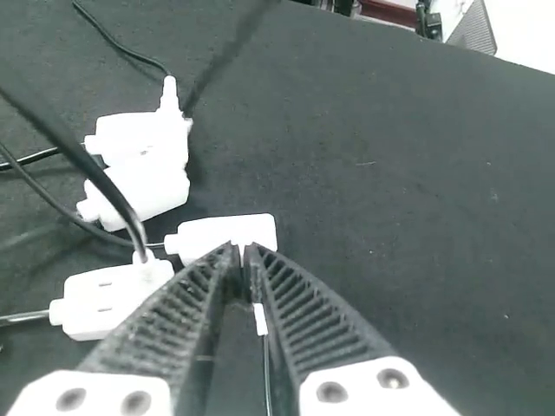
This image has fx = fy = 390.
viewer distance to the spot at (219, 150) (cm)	25.4
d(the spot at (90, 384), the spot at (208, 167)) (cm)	18.1
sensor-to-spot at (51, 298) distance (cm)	19.2
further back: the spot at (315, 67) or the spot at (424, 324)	spot at (315, 67)
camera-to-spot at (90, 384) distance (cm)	7.4
